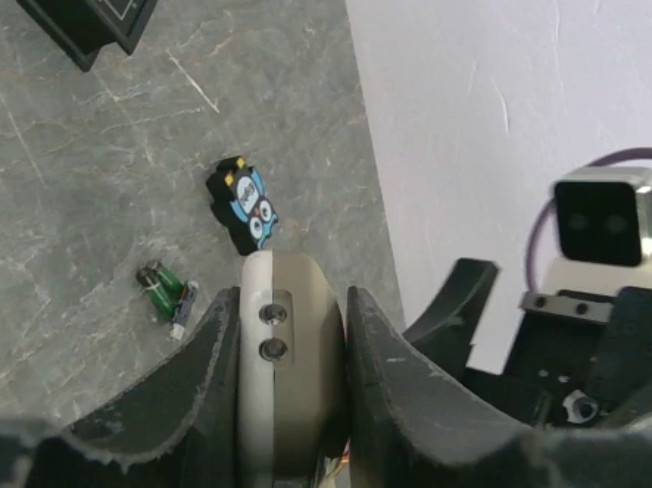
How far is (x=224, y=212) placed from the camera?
0.478 m

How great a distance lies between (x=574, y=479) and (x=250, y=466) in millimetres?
82

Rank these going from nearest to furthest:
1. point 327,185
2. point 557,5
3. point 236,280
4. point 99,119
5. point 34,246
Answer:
point 34,246
point 99,119
point 236,280
point 327,185
point 557,5

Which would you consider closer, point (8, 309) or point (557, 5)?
point (8, 309)

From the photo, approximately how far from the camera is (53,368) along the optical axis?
13.11 inches

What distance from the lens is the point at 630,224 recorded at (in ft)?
0.920

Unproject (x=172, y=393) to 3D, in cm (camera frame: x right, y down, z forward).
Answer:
(-2.1, 2.0, 8.7)

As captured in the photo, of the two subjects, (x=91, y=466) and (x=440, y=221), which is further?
(x=440, y=221)

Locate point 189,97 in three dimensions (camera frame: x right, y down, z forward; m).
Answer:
(-0.104, -0.111, 0.474)

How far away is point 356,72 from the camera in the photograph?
809 mm

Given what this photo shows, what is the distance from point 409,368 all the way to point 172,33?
0.430m

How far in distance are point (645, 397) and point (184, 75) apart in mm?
382

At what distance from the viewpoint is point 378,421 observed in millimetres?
79

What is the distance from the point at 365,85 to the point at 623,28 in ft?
1.026

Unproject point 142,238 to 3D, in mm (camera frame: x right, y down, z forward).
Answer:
(-119, -4, 408)

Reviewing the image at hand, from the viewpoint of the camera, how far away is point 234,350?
108mm

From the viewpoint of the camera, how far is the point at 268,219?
517 millimetres

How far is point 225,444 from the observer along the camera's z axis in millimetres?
94

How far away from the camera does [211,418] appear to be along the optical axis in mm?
82

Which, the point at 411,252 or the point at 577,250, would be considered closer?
the point at 577,250

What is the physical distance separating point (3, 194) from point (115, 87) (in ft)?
0.389

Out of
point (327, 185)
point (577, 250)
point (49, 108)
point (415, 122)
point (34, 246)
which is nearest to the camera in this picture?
point (577, 250)

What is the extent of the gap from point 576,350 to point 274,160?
35.7cm
